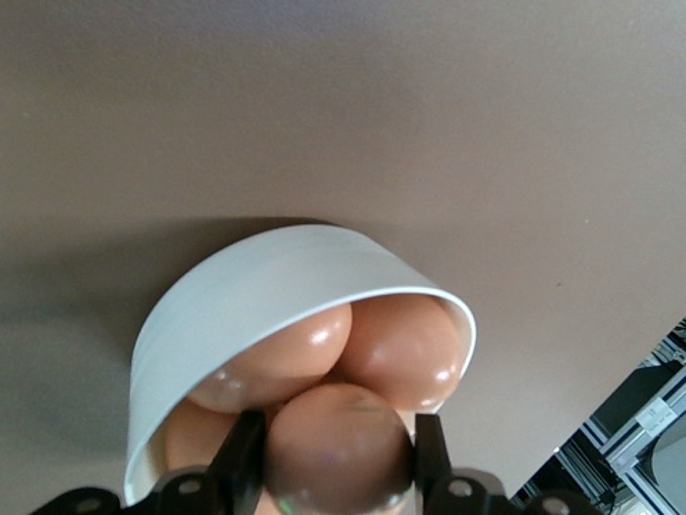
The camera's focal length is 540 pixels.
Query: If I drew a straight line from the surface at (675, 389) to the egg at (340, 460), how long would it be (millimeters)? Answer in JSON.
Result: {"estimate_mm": 1164}
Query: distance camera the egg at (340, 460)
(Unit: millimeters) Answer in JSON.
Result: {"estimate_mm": 135}
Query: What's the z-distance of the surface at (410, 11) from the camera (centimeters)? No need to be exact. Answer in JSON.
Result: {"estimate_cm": 14}
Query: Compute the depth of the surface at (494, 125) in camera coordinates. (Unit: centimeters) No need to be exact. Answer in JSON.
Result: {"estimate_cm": 19}
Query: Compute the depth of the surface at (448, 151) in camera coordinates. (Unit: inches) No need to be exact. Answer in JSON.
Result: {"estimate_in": 7}
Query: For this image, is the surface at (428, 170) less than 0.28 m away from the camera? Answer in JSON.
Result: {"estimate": true}
